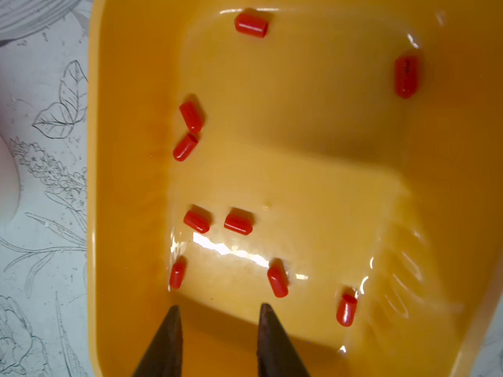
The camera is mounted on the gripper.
The horizontal and vertical correction to target the yellow tray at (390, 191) is 10 centimetres right and 1 centimetre up.
Counting only the direction the gripper points, the yellow tray is ahead of the jaw tips by 7 centimetres.
